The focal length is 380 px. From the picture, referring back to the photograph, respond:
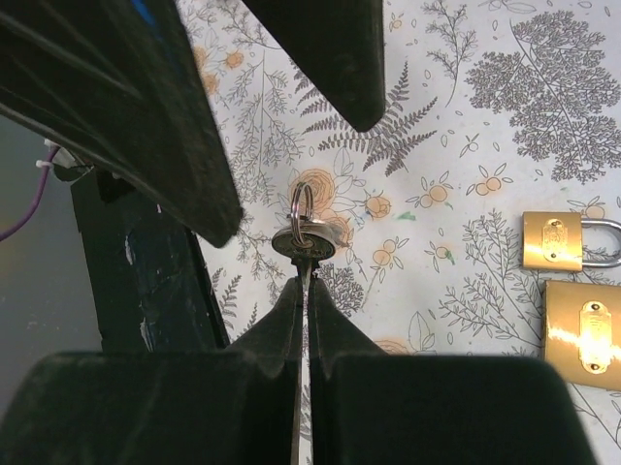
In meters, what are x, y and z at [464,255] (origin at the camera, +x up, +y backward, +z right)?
(-0.012, -0.256, 0.103)

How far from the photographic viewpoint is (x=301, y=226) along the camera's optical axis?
0.403 feet

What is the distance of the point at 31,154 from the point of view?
1.576 ft

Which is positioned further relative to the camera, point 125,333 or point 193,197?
point 125,333

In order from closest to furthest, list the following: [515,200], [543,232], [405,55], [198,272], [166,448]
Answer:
[166,448]
[543,232]
[515,200]
[405,55]
[198,272]

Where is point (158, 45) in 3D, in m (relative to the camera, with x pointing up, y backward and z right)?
(0.032, -0.063, -0.026)

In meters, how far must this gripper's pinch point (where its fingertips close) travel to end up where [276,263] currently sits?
0.161

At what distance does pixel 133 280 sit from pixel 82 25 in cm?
32.9

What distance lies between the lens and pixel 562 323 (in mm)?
213

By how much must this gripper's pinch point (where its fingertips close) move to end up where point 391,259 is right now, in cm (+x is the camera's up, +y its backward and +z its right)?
(0.3, -12.5, 5.9)

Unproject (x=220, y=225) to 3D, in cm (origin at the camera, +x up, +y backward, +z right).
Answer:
(0.3, -8.7, -2.1)

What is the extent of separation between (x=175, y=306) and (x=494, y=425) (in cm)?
33.9

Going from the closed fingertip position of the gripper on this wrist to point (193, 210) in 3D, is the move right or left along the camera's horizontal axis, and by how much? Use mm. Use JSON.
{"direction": "left", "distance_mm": 26}

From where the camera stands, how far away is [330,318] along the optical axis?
10.0 centimetres

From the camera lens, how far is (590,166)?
239mm

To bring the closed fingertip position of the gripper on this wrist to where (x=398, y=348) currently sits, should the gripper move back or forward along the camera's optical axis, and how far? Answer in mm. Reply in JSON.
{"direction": "forward", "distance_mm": 108}

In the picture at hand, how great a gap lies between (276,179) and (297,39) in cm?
18.7

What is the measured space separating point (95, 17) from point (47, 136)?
33 millimetres

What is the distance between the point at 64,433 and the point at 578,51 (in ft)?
1.105

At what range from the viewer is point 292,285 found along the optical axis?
0.134 metres

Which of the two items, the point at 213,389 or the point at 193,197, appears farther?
the point at 193,197

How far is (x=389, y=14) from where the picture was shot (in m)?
0.323

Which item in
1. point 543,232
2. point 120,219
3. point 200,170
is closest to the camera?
point 200,170

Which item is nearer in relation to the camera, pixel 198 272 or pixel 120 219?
pixel 198 272

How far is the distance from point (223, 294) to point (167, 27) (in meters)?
0.273

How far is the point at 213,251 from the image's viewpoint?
0.333 metres

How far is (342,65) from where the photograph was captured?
13.9 cm
